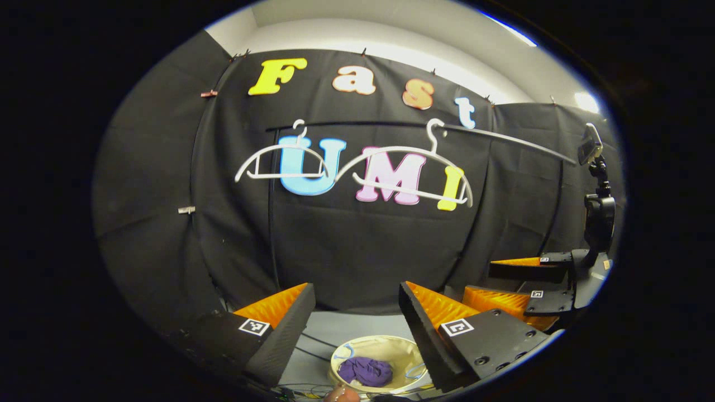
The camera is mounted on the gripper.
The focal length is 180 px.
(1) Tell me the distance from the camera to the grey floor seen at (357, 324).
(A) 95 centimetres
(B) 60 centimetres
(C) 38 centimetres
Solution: A
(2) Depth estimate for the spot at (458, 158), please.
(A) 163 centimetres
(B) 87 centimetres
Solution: B
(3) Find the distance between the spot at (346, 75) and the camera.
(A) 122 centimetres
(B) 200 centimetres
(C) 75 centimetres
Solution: C
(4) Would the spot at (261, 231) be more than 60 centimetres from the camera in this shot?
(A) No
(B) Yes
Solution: B
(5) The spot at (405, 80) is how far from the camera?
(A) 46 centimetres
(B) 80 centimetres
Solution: B
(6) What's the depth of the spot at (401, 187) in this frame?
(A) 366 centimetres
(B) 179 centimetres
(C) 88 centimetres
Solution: C
